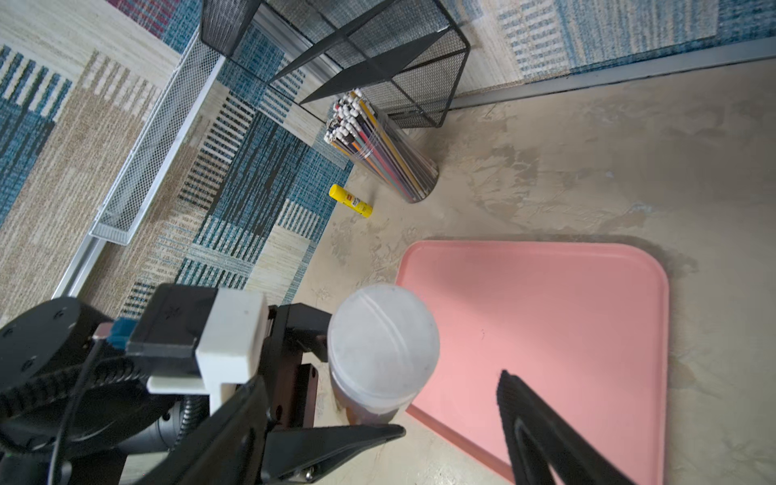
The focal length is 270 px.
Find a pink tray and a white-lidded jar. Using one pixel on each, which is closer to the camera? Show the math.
Pink tray: pixel (556, 312), depth ≈ 27.9 cm
White-lidded jar: pixel (384, 334), depth ≈ 12.7 cm
Comparison: 12.7 < 27.9
Answer: white-lidded jar
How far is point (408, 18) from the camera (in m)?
0.422
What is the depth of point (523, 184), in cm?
35.9
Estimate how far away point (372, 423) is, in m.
0.156
